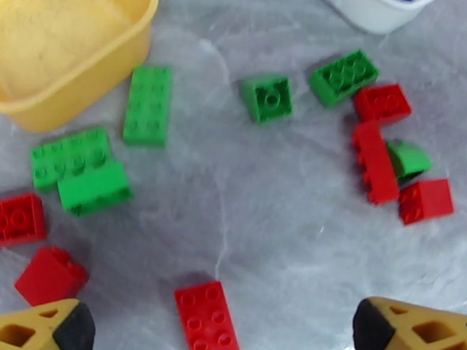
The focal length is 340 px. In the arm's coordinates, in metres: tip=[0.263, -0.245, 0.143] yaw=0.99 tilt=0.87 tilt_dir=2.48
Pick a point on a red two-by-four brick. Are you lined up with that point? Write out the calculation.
Red two-by-four brick: pixel (209, 327)
Spot straight below the gripper: (208, 301)
Gap right in the picture ≈ 0.001 m
Gap up in the picture ≈ -0.018 m
Picture right, in the arm's axes = (cos(yaw), sin(yaw)) = (cos(0.99), sin(0.99)) = (0.549, 0.836)
Picture up, in the arm's axes = (-sin(yaw), cos(yaw)) = (-0.836, 0.549)
Move = gap right * picture right + gap up * picture up = 0.001 * (0.549, 0.836) + (-0.018) * (-0.836, 0.549) = (0.016, -0.009) m
New position = tip + move = (0.263, -0.245) + (0.016, -0.009) = (0.279, -0.254) m
Length of the move = sqrt(0.016^2 + (-0.009)^2) = 0.018 m
Lined up (within 0.02 m)? 0.018 < 0.02, so yes
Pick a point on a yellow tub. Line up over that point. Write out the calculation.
Yellow tub: pixel (75, 97)
Spot straight below the gripper: (208, 301)
Gap right in the picture ≈ -0.101 m
Gap up in the picture ≈ 0.134 m
Picture right, in the arm's axes = (cos(yaw), sin(yaw)) = (cos(0.99), sin(0.99)) = (0.549, 0.836)
Picture up, in the arm's axes = (-sin(yaw), cos(yaw)) = (-0.836, 0.549)
Move = gap right * picture right + gap up * picture up = -0.101 * (0.549, 0.836) + 0.134 * (-0.836, 0.549) = (-0.167, -0.011) m
New position = tip + move = (0.263, -0.245) + (-0.167, -0.011) = (0.096, -0.256) m
Length of the move = sqrt((-0.167)^2 + (-0.011)^2) = 0.167 m
Lined up to begin with (within 0.02 m)? 0.167 >= 0.02, so no
